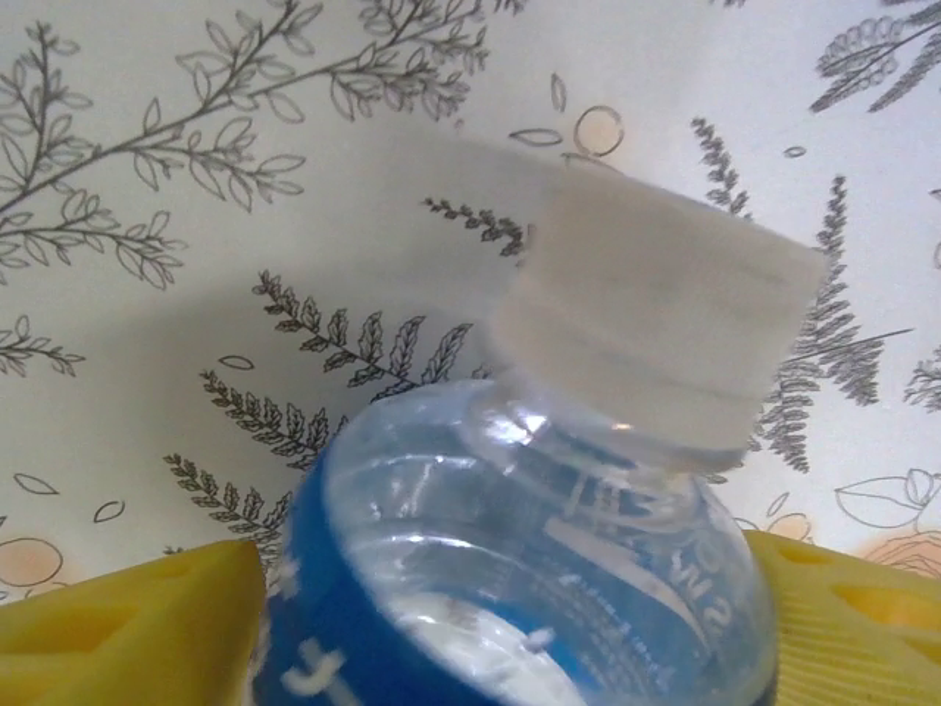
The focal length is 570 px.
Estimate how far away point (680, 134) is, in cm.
8.8
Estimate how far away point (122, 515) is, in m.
0.103
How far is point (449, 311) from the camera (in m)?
0.095
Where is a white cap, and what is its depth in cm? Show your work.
Location: (662, 325)
Opposite edges: (605, 414), (701, 205)
Size in pixels = √((701 − 605)² + (414 − 205)²) = 230 px
Actual size ≈ 3.8 cm
Distance = focal length × actual size / size in pixels = 570 × 3.8 / 230 = 9.4 cm
